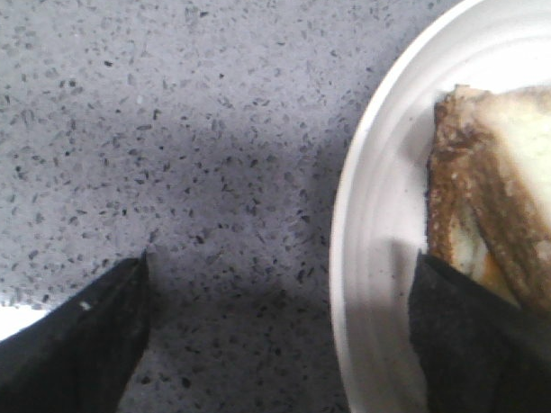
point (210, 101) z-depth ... 5 inches
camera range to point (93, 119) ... 5 inches
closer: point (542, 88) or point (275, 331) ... Point (542, 88)
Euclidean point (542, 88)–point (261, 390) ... 4 inches
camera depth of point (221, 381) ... 5 inches
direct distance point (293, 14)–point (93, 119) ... 3 inches
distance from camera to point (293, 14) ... 6 inches
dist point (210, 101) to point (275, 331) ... 3 inches
